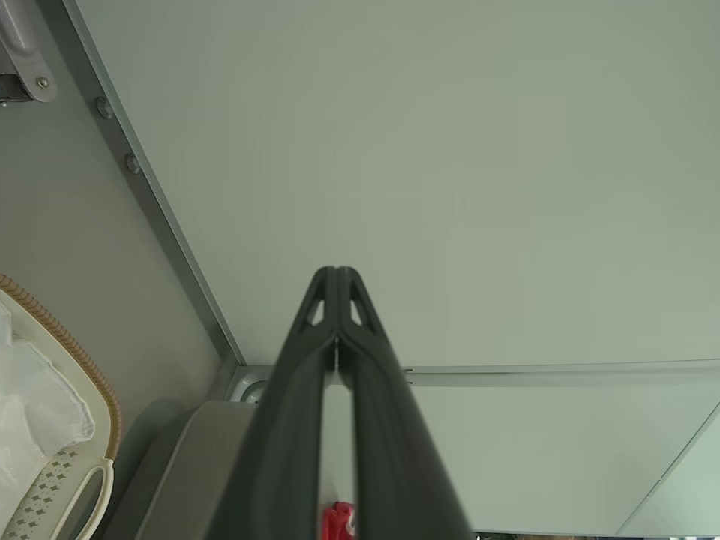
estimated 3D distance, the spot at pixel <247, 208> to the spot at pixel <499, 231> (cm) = 43.2
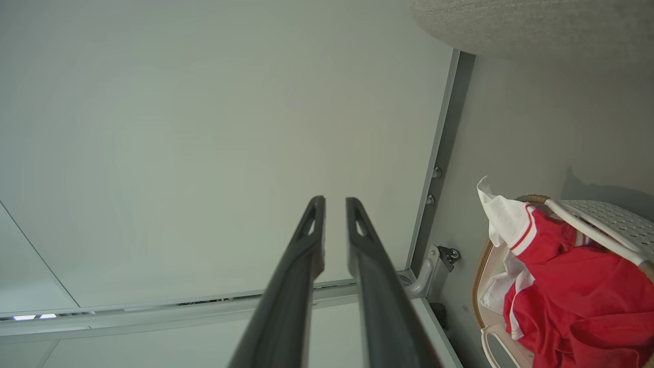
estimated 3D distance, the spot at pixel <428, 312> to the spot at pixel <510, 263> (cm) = 43.0
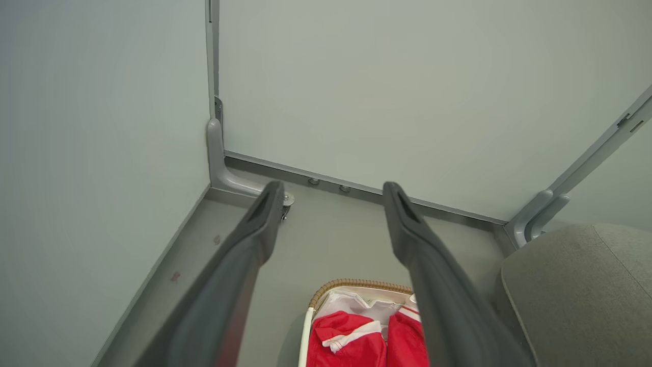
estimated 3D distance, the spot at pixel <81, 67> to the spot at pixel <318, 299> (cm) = 40.8
